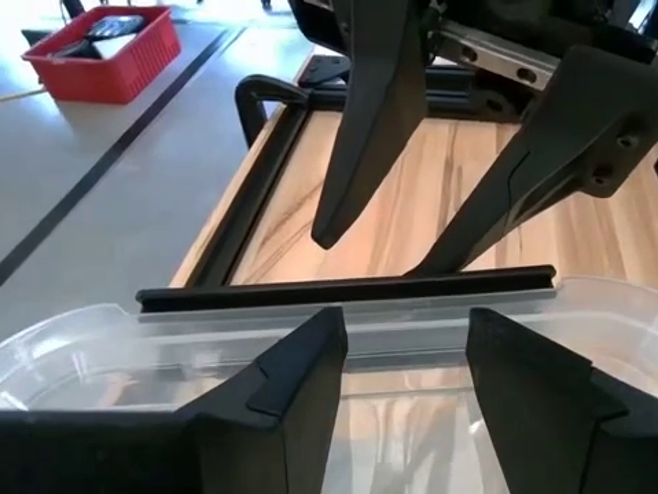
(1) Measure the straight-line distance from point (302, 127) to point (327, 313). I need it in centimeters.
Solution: 28.8
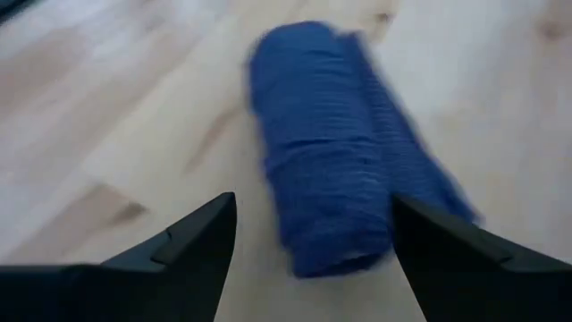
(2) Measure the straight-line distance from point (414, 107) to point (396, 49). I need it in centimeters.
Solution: 4.6
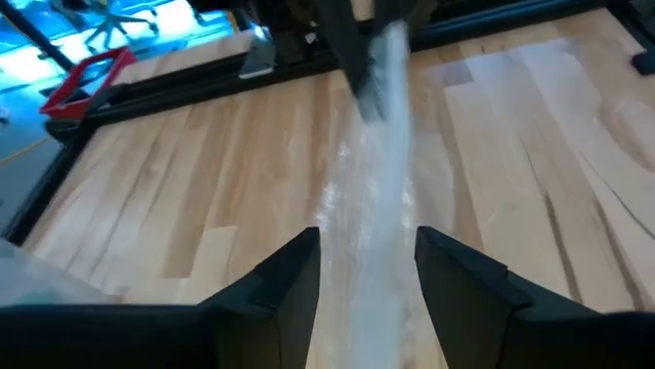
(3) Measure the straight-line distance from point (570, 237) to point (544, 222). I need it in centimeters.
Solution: 1.9
